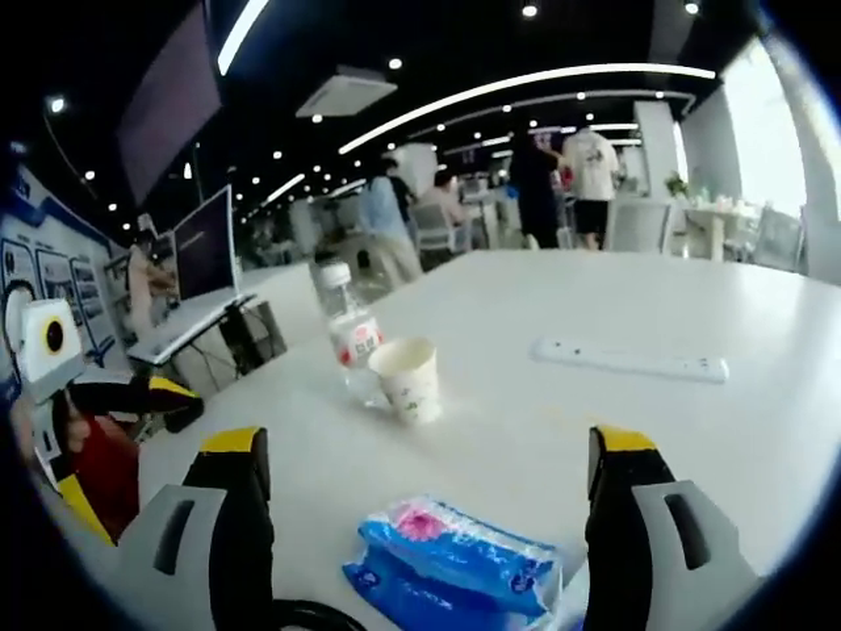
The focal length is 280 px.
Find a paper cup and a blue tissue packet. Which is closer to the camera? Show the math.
Paper cup: pixel (413, 391), depth: about 26.2 cm
Blue tissue packet: pixel (448, 546), depth: about 14.8 cm
Compare the depths: 14.8 < 26.2
Closer to the camera: blue tissue packet
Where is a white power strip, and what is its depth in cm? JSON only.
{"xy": [549, 349], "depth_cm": 36.2}
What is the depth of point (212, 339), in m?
1.20
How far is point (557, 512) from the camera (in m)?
0.15
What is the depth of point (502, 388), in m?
0.31
